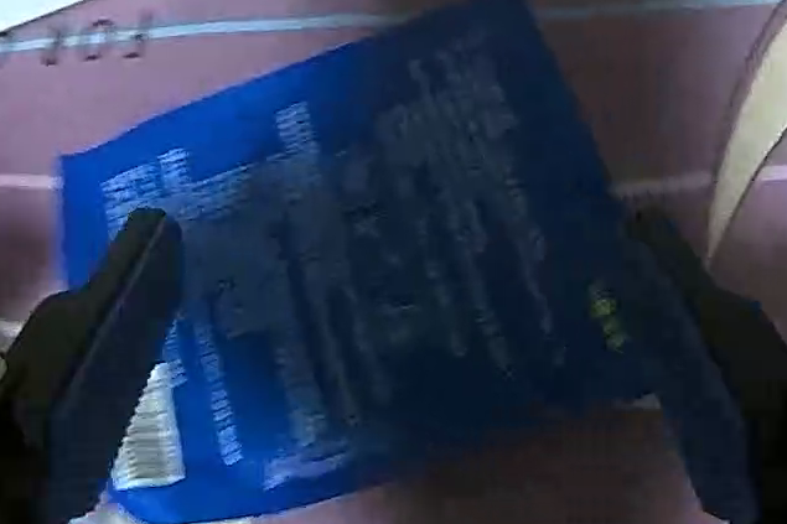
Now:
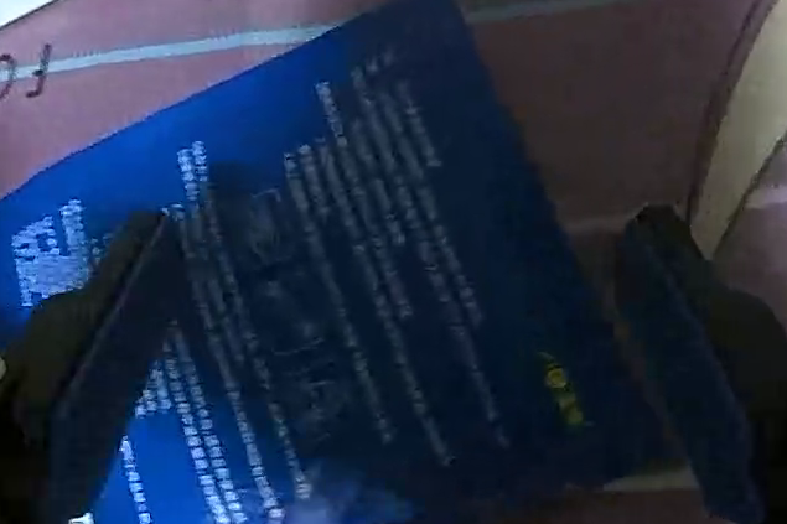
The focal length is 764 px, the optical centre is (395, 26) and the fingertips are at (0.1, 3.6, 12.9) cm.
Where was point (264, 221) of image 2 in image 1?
[358, 171]
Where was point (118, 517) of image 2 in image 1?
[200, 433]
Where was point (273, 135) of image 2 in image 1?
[366, 101]
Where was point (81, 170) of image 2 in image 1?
[180, 124]
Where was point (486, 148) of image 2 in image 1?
[553, 118]
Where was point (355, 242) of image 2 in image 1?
[439, 189]
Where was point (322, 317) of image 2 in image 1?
[408, 252]
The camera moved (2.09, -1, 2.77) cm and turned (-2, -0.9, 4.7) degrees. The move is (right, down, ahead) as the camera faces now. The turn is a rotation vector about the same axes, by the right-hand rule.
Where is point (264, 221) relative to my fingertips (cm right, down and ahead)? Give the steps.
In image 1: (358, 171)
Lens distortion: small
Corrected for the turn = (358, 171) rotated by (2, 0.9, -4.7) degrees = (381, 146)
Disparity in x = 381 - 264 = 117 px
Pixels from centre = 381 - 395 = -14 px
Depth = (focal length · move right - pixels from centre · move ahead) / disparity = (764 · 2.09 - (-14) · 2.77) / 117 = (1596.76 - (-38.78)) / 117 = 1635.54 / 117 = 14.0 cm
Right of the camera ≈ -2.5 cm
Down from the camera ≈ 3.7 cm
From the fingertips = (right, down, depth) - fingertips = (-2.5, 3.7, 14.0) - (0.1, 3.6, 12.9) = (-2.6, 0.1, 1.1) cm
Between the fingers? maybe
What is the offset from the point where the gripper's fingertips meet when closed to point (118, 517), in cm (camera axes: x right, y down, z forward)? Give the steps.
In image 1: (200, 433)
Lens distortion: too large to triangulate
Depth ≈ 11.6 cm
Right of the camera ≈ -5.3 cm
Down from the camera ≈ 9.3 cm
From the fingertips = (right, down, depth) - fingertips = (-5.3, 9.3, 11.6) - (0.1, 3.6, 12.9) = (-5.4, 5.7, -1.3) cm
Between the fingers? no
